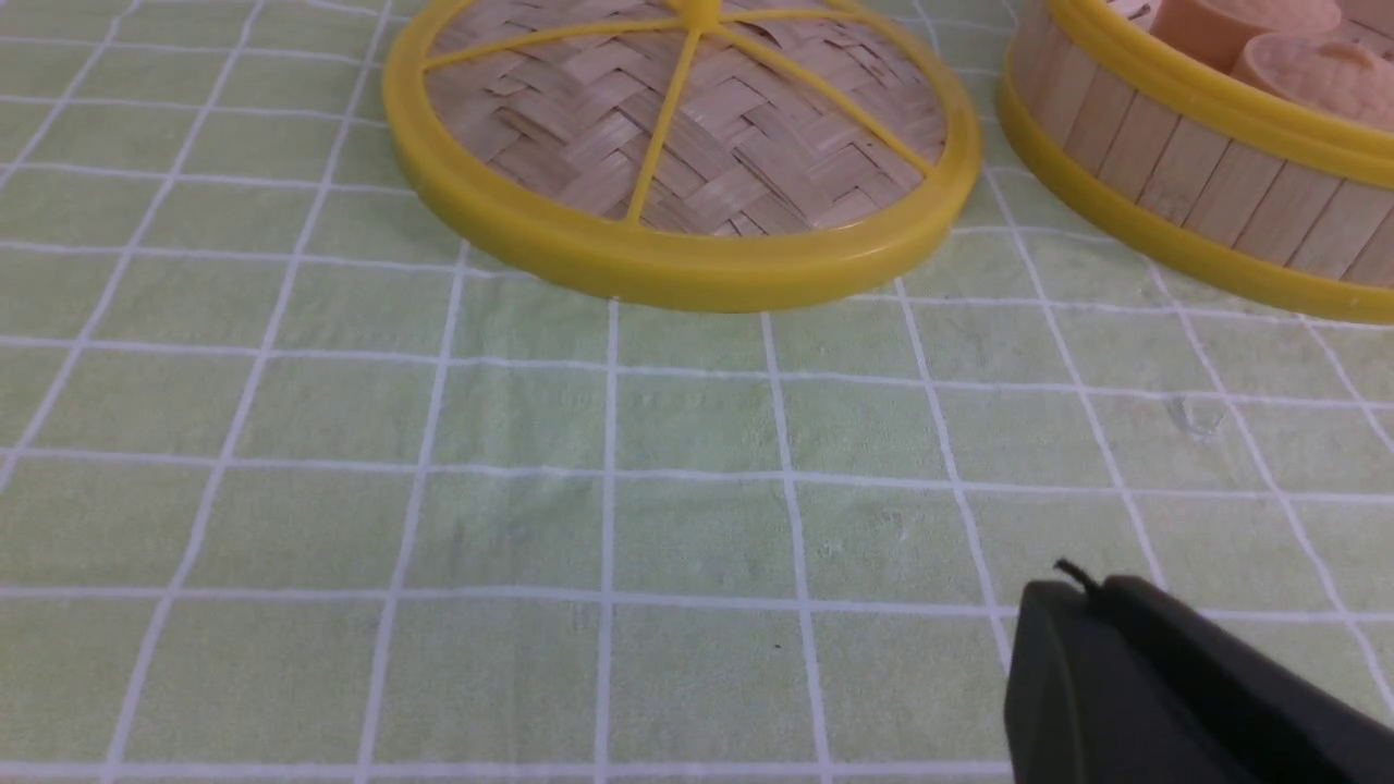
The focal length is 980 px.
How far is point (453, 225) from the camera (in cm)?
31.2
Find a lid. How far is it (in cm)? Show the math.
Position in the image: (796, 129)
Edges: (438, 118), (943, 118)
Apparent size = 943 - 438 = 505 px
Real size: about 18.1 cm
Distance from the camera = focal length * real size / apparent size = 980 * 18.1 / 505 = 35.1 cm
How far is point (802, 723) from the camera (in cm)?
21.5
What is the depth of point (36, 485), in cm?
23.0
